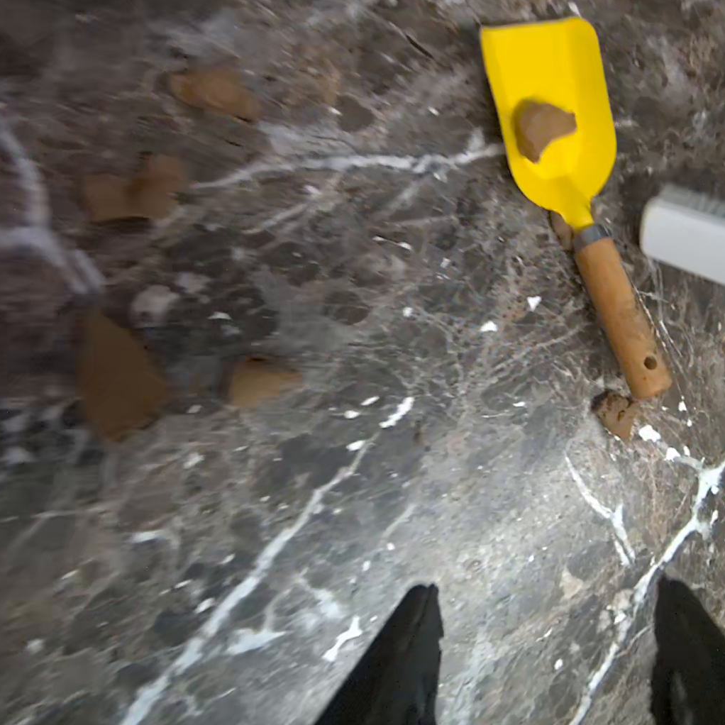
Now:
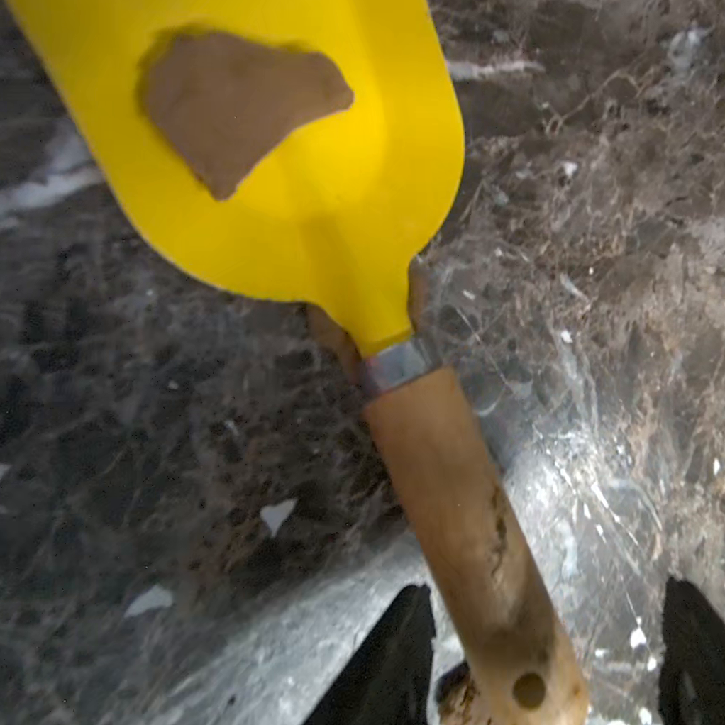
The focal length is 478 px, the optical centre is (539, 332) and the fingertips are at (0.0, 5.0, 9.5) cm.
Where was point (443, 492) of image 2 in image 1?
[614, 282]
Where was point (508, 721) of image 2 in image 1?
[641, 376]
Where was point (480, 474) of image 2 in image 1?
[626, 281]
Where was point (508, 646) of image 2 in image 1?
[640, 344]
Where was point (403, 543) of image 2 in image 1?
[580, 327]
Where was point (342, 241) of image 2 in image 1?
[570, 185]
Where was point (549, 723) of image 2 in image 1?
[658, 376]
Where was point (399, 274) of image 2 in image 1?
[588, 202]
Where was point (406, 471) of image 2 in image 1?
[600, 273]
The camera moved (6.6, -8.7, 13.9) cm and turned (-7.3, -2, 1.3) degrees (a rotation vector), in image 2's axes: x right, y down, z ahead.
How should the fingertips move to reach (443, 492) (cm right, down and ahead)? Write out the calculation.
Same point in image 1: (614, 282)
Lens distortion: small
Without the rotation = (614, 282) rotated by (7.3, 2, -1.3) degrees = (631, 217)
Parallax in y = 217 − 492 = -275 px
Pixels from centre = 217 − 332 = -115 px
Depth = (focal length × move down − pixels from centre × move ahead) ÷ parallax = (478 × (-8.7) − (-115) × 13.9) ÷ (-275) = (-4158.6 − (-1598.5)) ÷ (-275) = -2560.1 ÷ (-275) = 9.3 cm
Right of the camera ≈ -1.9 cm
Down from the camera ≈ 2.9 cm
Offset = (right, down, depth) − fingertips = (-1.9, 2.9, 9.3) − (0.0, 5.0, 9.5) = (-1.9, -2.1, -0.2) cm
Would the fingertips close on that exact spot? no
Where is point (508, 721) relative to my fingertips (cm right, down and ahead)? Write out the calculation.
Same point in image 1: (641, 376)
Lens distortion: small
Without the rotation = (641, 376) rotated by (7.3, 2, -1.3) degrees = (659, 313)
Parallax in y = 313 − 721 = -408 px
Pixels from centre = 313 − 332 = -19 px
Depth = (focal length × move down − pixels from centre × move ahead) ÷ parallax = (478 × (-8.7) − (-19) × 13.9) ÷ (-408) = (-4158.6 − (-264.1)) ÷ (-408) = -3894.5 ÷ (-408) = 9.5 cm
Right of the camera ≈ -0.6 cm
Down from the camera ≈ 7.3 cm
Offset = (right, down, depth) − fingertips = (-0.6, 7.3, 9.5) − (0.0, 5.0, 9.5) = (-0.6, 2.3, 0.0) cm
Would the fingertips close on that exact spot? no
